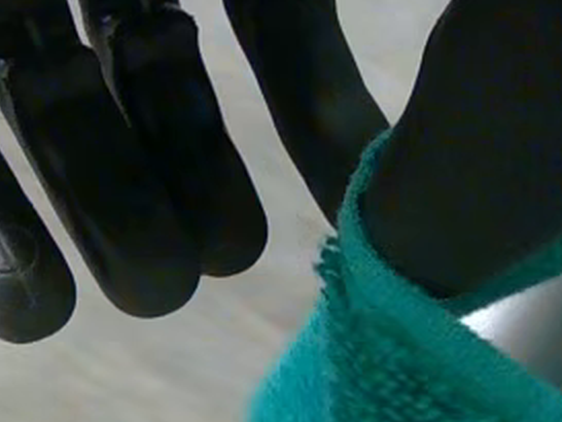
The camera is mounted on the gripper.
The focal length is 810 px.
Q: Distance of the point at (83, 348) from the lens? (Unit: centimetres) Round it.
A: Roughly 64 cm from the viewpoint.
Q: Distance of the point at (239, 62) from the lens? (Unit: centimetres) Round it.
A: Roughly 73 cm from the viewpoint.
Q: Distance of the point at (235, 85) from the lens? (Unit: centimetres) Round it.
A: Roughly 72 cm from the viewpoint.
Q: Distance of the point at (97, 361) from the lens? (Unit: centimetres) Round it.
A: Roughly 64 cm from the viewpoint.
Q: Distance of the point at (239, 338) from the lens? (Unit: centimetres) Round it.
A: Roughly 67 cm from the viewpoint.
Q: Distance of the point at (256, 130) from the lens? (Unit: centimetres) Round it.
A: Roughly 72 cm from the viewpoint.
